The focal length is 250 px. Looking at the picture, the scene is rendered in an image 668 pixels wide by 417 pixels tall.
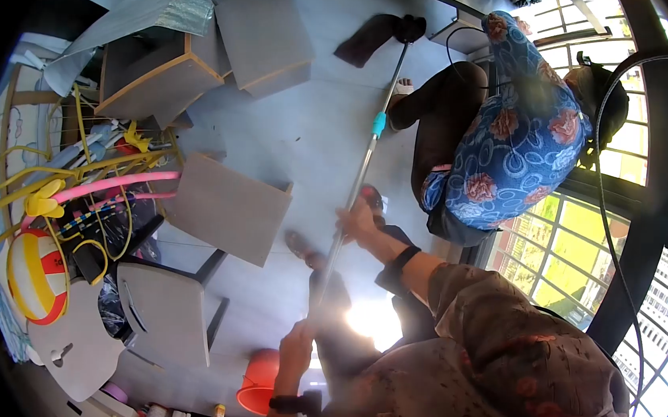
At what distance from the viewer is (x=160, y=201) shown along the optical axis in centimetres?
89.1

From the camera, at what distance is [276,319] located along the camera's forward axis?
47.59 inches

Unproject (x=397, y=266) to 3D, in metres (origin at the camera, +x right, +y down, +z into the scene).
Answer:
(0.111, 0.101, 0.411)

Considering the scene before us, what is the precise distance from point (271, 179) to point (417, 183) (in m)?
0.594

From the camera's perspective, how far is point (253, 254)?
0.724m

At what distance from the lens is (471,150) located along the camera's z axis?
20.86 inches

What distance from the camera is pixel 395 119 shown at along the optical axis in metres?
0.910

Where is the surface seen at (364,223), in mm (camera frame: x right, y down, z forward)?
(57, 29, 466)

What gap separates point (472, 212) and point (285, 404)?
2.106 ft

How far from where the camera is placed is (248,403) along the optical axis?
34.83 inches

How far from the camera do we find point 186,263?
99.7 cm

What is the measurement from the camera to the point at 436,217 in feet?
2.240

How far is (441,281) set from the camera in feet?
1.082

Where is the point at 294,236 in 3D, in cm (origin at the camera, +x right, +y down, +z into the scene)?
(-17.8, 12.5, 108.0)
